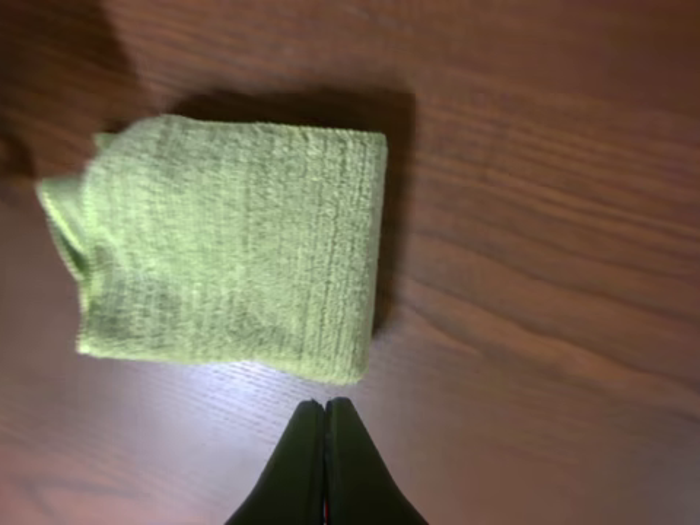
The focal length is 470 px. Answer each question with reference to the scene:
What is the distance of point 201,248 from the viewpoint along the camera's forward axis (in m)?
0.213

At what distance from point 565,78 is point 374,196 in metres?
0.095

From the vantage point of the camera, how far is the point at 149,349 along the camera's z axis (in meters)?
0.228

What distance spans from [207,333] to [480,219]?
14.2 cm

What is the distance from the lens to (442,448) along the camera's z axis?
27.0cm

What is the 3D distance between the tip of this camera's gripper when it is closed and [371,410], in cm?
18.3

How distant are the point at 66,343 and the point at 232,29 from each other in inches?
8.62

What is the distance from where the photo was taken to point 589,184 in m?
0.217

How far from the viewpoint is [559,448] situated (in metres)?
0.259

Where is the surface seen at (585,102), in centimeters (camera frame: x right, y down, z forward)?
(10.0, -6.8, 20.8)

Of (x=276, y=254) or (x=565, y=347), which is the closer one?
(x=276, y=254)

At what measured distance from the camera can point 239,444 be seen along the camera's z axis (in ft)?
0.959

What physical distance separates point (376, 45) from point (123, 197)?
0.133m

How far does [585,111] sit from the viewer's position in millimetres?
209

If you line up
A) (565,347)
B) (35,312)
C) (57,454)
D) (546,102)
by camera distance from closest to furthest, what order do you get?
(546,102) < (565,347) < (35,312) < (57,454)

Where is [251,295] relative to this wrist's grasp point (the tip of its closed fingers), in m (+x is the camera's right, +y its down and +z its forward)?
(-0.040, -0.019, 0.126)

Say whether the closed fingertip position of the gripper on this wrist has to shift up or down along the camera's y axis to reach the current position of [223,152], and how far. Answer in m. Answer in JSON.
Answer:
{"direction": "up", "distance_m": 0.081}

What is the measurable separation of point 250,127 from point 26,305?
0.206m

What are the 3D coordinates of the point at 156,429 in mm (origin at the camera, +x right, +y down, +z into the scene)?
(-126, 109, 300)

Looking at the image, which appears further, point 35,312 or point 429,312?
point 35,312

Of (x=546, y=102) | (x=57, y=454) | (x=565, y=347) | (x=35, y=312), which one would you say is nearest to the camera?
(x=546, y=102)

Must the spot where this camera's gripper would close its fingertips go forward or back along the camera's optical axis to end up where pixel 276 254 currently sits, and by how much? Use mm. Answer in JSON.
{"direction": "forward", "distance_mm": 115}

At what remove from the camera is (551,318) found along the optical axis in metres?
0.238

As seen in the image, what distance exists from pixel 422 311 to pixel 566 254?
7.3cm

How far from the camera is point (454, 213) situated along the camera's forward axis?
0.230m

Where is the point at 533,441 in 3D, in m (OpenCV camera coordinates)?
(0.098, 0.096, 0.260)

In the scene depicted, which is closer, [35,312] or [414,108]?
[414,108]
